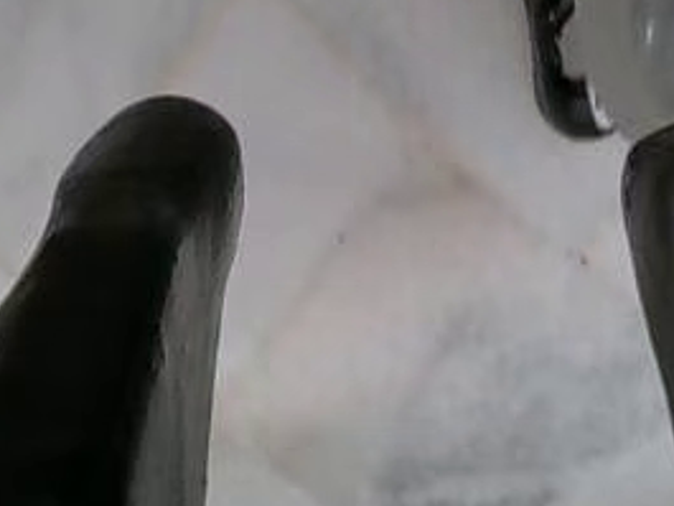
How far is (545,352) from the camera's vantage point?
674 mm

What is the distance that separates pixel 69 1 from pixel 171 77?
0.078m

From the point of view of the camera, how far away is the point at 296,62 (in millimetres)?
627

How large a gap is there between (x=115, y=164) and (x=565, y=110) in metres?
0.538

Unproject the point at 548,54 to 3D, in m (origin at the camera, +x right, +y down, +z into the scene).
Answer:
(0.119, -0.113, 0.578)

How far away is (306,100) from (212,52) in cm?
6.5

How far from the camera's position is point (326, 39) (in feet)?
2.031

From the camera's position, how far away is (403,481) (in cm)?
72.2

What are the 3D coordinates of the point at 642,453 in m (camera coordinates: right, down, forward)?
(0.198, 0.128, 0.694)

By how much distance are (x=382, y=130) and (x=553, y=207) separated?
11.5 centimetres

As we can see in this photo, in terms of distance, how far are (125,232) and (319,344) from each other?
24.39 inches

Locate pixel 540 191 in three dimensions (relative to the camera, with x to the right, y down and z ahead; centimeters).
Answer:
(12.5, -3.8, 63.7)

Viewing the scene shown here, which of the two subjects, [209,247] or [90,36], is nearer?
[209,247]

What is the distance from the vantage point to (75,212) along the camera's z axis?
0.079 meters

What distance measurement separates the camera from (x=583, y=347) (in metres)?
0.670

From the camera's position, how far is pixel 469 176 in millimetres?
639

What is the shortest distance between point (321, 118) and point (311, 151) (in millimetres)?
22

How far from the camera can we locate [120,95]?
2.118 ft

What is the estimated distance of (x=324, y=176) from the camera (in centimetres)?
65.0

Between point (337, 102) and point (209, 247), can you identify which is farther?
point (337, 102)
